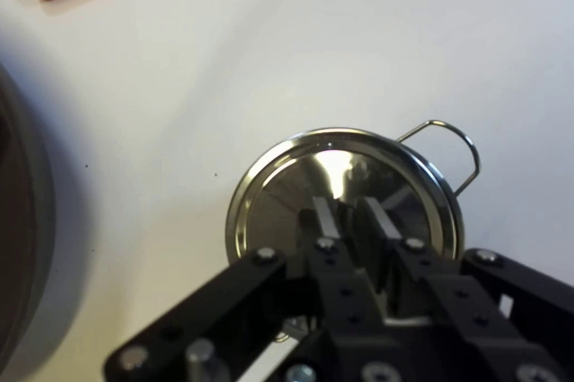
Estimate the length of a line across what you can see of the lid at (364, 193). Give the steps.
Real size: about 10.4 cm
Edge pixels: (233, 195), (453, 192)
Apparent size = sqrt((453 - 233)^2 + (195 - 192)^2) = 220 px
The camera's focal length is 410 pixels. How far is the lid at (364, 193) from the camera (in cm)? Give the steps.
Depth = focal length * real size / apparent size = 410 * 10.4 / 220 = 19.4 cm
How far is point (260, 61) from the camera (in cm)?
25.1
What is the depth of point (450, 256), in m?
0.19
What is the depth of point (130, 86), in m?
0.27
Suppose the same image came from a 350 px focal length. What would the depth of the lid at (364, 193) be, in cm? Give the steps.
Depth = focal length * real size / apparent size = 350 * 10.4 / 220 = 16.5 cm
